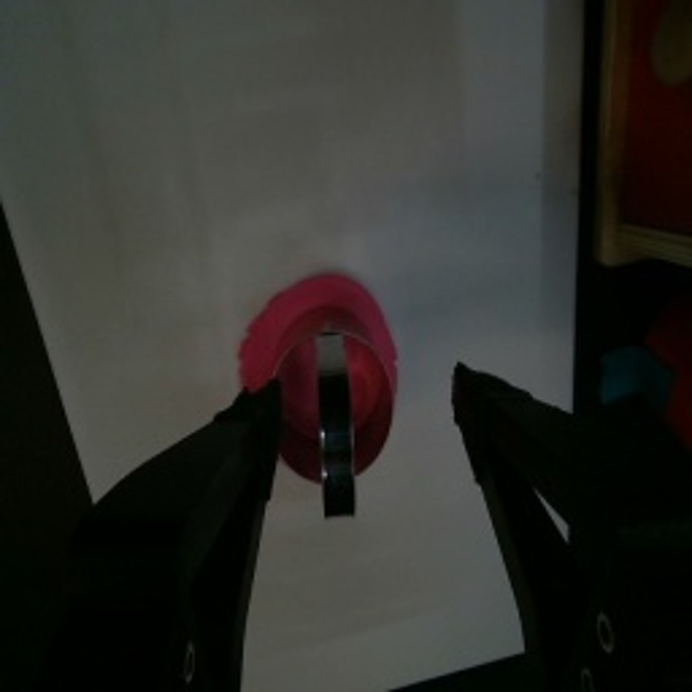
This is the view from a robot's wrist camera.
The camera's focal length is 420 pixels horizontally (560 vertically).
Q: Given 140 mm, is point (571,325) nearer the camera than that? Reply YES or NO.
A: NO
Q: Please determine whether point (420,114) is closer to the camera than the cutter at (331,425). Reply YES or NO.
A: NO
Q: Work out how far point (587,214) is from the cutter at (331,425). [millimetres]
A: approximately 176 mm
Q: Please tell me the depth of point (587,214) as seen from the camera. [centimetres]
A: approximately 23.7 cm
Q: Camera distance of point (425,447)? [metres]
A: approximately 0.261 m
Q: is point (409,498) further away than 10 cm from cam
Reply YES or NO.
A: YES
